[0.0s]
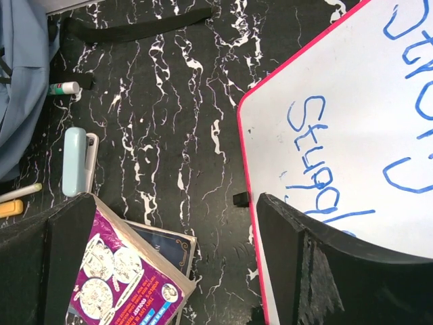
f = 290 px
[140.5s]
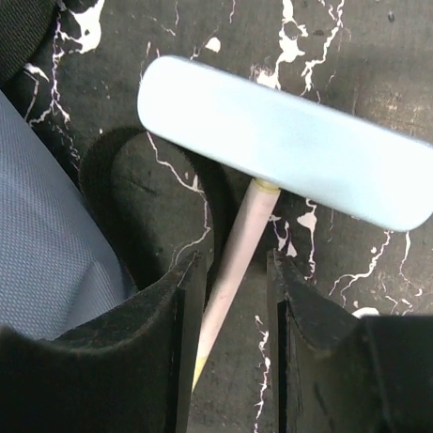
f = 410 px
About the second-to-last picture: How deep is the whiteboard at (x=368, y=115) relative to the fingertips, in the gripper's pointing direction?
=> 10.5 cm
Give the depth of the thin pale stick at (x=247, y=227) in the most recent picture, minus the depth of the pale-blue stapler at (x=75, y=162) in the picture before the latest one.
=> -27.1 cm
